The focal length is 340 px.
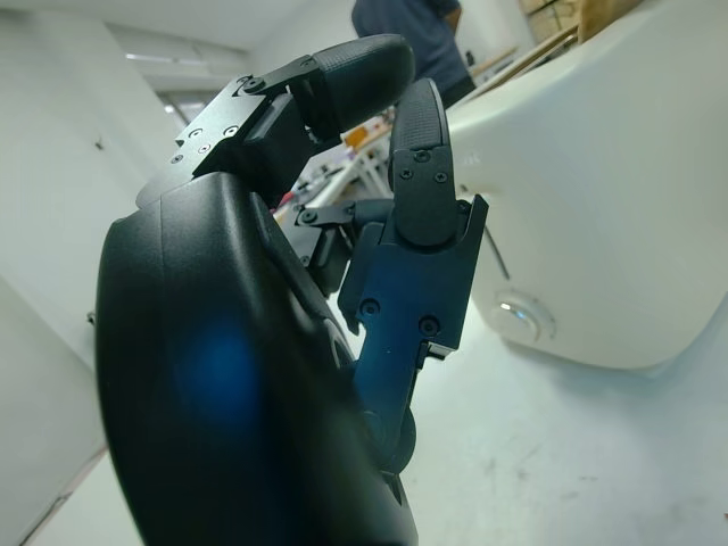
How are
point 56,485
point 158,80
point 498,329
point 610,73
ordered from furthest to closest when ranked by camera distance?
1. point 158,80
2. point 56,485
3. point 498,329
4. point 610,73

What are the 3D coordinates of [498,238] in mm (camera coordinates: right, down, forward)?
(78, -14, 184)

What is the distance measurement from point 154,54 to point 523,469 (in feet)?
11.842

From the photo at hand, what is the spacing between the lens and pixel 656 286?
0.155m

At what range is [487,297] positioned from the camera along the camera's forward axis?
222mm

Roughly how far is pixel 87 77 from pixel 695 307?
293.6 centimetres

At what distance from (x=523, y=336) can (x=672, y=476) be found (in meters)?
0.089

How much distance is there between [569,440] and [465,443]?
5.7cm

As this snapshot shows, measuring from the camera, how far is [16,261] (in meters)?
1.548

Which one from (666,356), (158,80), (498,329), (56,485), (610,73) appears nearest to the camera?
(610,73)

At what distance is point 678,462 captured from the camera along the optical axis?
0.142m

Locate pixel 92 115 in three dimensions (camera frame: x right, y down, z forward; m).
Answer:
(-1.626, -0.921, 2.068)

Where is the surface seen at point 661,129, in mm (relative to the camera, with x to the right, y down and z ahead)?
(125, -55, 135)

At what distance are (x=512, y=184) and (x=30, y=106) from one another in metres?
2.557

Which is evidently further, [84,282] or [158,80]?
[158,80]

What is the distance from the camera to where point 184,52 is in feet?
10.041

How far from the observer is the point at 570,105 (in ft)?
0.429

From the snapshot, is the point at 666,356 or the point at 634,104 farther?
the point at 666,356

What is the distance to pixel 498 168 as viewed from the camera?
0.158m

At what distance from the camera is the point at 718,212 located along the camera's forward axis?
158 mm

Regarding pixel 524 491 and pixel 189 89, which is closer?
pixel 524 491

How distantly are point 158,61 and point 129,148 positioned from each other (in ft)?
3.519

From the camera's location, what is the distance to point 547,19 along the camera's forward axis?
2.743 m
